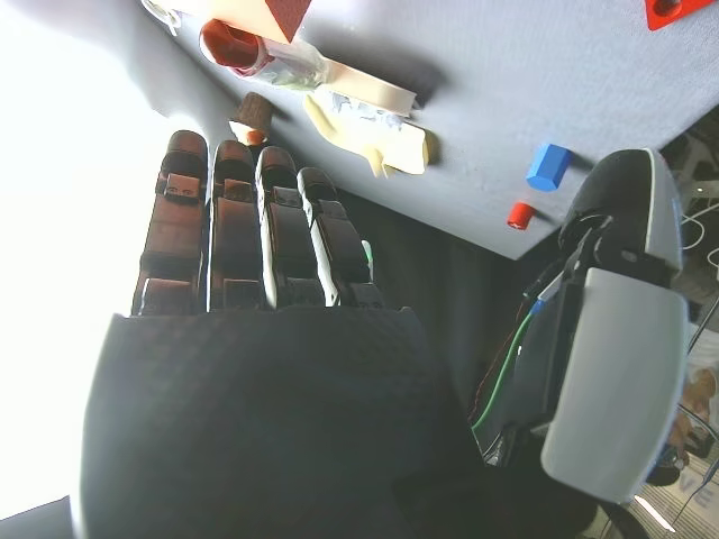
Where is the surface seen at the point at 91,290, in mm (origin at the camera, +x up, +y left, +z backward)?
(-17, 435, -555)

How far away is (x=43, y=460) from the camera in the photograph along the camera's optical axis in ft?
1.677

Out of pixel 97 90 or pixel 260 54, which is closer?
pixel 260 54

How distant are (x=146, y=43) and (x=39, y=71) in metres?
0.156

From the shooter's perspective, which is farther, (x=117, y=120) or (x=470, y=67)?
(x=117, y=120)

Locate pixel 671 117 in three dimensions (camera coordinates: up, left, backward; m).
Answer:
(0.127, -0.240, -0.264)

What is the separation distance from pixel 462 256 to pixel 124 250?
2.318ft

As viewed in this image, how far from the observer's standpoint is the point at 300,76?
12.34 inches

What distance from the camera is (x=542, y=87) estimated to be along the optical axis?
29.8cm

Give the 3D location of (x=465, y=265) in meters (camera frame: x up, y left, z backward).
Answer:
(0.034, -0.251, -0.870)

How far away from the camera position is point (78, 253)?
53.5 centimetres

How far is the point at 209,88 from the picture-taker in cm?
66.4

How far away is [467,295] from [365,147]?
458 millimetres

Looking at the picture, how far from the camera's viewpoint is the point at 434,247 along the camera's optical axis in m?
0.877

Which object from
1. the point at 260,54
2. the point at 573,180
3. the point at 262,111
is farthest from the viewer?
the point at 262,111

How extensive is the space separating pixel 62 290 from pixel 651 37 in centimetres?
73.1

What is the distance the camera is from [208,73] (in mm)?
642

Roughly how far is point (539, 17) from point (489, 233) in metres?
0.525

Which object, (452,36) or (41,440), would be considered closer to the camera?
(452,36)

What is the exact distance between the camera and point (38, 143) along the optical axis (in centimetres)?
46.6

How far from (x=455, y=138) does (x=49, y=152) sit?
558 millimetres

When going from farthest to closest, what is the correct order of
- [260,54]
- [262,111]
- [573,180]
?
[262,111] > [573,180] > [260,54]

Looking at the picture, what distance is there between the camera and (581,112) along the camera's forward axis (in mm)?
304
